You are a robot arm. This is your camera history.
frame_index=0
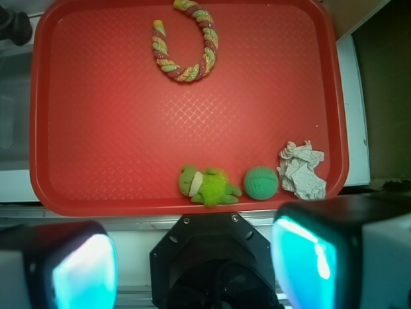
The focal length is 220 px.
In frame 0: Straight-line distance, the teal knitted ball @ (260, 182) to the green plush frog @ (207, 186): 6 centimetres.
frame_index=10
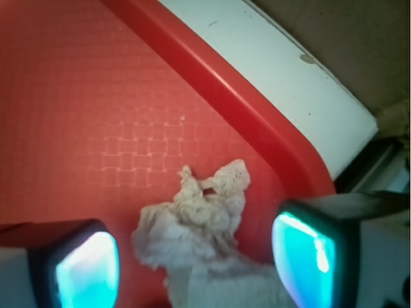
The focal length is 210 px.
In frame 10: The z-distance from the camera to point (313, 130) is 12 centimetres.
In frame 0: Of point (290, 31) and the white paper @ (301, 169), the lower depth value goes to the white paper @ (301, 169).
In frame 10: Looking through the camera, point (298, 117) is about 12 centimetres away.
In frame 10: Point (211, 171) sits 11 centimetres from the camera.
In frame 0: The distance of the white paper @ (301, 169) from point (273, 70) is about 14 centimetres.
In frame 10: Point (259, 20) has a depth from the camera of 13 centimetres.
